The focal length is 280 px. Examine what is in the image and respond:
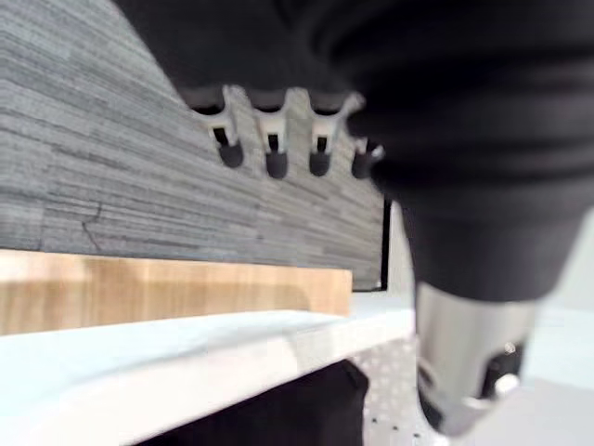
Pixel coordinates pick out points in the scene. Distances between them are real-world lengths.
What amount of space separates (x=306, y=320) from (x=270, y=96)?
0.432ft

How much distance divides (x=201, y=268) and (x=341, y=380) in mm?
118

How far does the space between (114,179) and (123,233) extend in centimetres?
10.3

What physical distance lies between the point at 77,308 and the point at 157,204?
1.655ft

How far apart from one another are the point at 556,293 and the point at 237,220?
48.15 inches

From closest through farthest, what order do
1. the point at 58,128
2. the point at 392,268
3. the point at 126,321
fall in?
1. the point at 126,321
2. the point at 58,128
3. the point at 392,268

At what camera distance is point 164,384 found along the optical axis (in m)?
0.080

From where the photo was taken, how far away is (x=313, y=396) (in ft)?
0.556

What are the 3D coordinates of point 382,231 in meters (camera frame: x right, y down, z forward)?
(0.431, 0.015, 1.540)

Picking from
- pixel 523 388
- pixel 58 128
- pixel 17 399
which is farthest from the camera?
pixel 58 128

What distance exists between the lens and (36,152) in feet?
1.459

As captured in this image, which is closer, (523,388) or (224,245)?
(523,388)

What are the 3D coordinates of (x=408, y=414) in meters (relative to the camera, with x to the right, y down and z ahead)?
(0.108, 0.193, 0.290)

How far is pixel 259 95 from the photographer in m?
0.097

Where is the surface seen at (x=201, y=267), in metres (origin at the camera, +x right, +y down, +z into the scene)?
(-0.068, 0.025, 0.187)

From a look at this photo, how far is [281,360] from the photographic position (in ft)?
0.377

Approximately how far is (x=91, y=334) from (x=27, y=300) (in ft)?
0.103

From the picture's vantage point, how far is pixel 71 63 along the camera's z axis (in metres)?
0.488

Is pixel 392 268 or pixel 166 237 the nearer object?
pixel 166 237

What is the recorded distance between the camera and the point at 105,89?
52.8 cm

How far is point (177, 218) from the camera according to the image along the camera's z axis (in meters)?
0.630

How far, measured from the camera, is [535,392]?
245 mm
